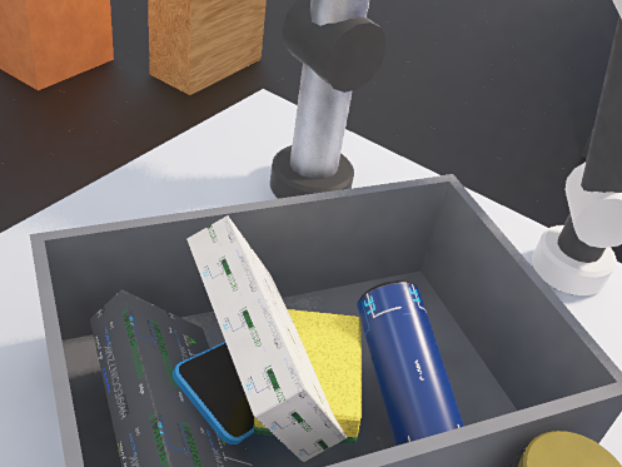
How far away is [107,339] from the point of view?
0.53 metres

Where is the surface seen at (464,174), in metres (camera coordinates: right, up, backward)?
(0.554, 0.212, -2.560)

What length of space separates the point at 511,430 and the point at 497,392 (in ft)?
0.56

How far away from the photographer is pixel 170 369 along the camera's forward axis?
520 millimetres

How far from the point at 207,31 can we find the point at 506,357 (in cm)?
225.2

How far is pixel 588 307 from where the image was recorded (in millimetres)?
737

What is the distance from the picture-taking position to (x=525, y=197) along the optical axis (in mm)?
2501

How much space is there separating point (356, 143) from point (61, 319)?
1.502 feet

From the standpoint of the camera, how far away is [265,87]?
285.2 centimetres

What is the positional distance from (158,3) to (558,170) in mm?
1601

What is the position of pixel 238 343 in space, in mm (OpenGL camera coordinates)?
(-48, -73, -466)

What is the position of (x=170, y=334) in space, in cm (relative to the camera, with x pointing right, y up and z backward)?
(-11.1, -8.0, -55.6)

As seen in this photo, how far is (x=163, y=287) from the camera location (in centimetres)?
61.7

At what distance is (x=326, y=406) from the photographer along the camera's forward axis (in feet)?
1.57

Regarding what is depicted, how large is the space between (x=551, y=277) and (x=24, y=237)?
54.2cm

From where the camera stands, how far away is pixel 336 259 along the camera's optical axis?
0.68 metres

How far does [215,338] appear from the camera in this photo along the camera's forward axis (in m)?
0.64
